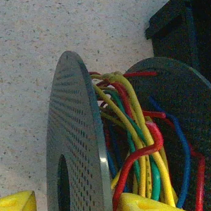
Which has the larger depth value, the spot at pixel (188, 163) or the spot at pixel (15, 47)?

spot at pixel (15, 47)

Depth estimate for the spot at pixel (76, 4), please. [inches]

12

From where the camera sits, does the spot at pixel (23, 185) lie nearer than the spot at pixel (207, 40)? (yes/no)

Yes.

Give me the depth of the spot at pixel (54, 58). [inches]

11

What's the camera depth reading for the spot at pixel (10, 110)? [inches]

10

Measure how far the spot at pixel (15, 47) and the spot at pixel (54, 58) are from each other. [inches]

2

